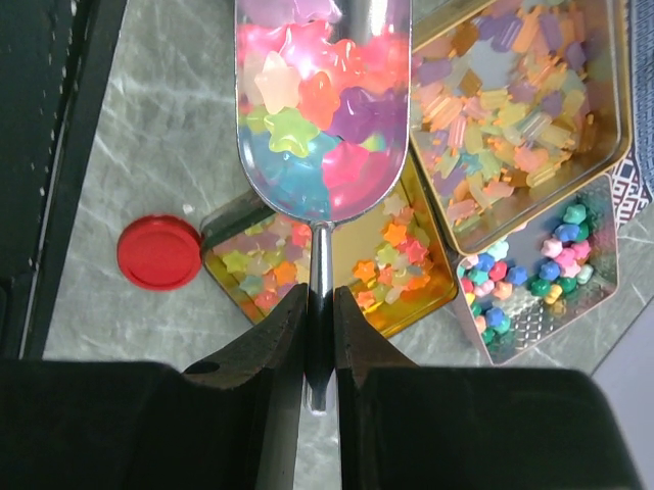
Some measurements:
<question>How much distance separates the camera from the point at (272, 131)? [centimetres] Just the number.</question>
<answer>13.4</answer>
<question>In the actual world, the point at (272, 131) is how far from the point at (79, 68)? [centimetres] Just the number.</question>
<answer>20.0</answer>
<question>What distance is there between the point at (487, 161) and the point at (531, 460)? [centimetres] Just the number.</question>
<answer>36.2</answer>
<question>Find the difference in distance from the camera, the point at (178, 26) versus the point at (531, 460). [centimetres] Just the number.</question>
<answer>22.5</answer>
<question>Compute the norm of the vector from the point at (502, 99) to the point at (549, 34). [centimetres] Just the number.</question>
<answer>5.9</answer>
<question>Need depth of the point at (79, 68) from the camera. [centimetres] Just the number.</question>
<answer>25.3</answer>
<question>Camera distance of the point at (487, 161)? [centimetres] Just the number.</question>
<answer>36.2</answer>
